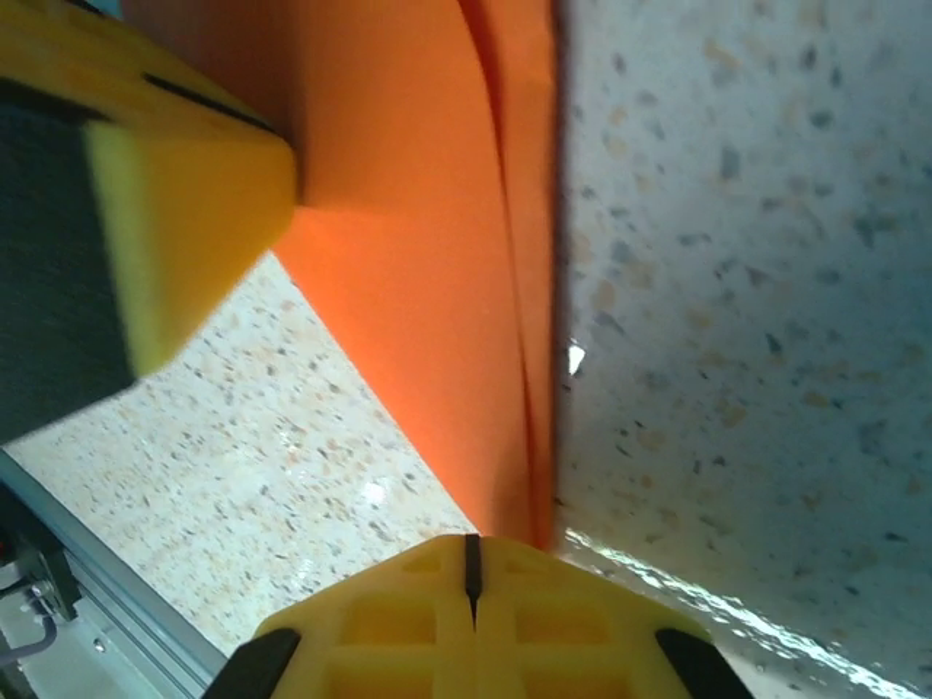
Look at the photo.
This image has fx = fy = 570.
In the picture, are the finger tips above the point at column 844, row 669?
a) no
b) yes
b) yes

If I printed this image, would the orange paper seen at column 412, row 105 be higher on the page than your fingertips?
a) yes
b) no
a) yes

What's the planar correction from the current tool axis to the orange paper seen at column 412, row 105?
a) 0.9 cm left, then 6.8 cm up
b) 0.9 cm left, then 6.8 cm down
a) 0.9 cm left, then 6.8 cm up

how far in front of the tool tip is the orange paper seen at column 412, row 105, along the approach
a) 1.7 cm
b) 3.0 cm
a) 1.7 cm

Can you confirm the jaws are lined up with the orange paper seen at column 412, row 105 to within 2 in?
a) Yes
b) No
b) No

